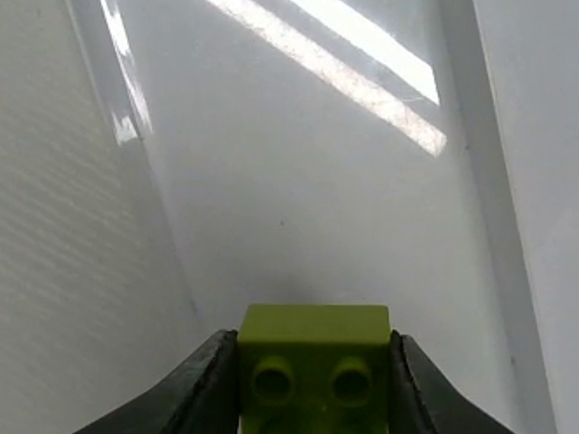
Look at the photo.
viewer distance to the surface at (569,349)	0.23 meters
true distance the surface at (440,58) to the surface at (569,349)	0.11 meters
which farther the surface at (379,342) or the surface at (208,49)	The surface at (208,49)
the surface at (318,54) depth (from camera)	0.21 meters
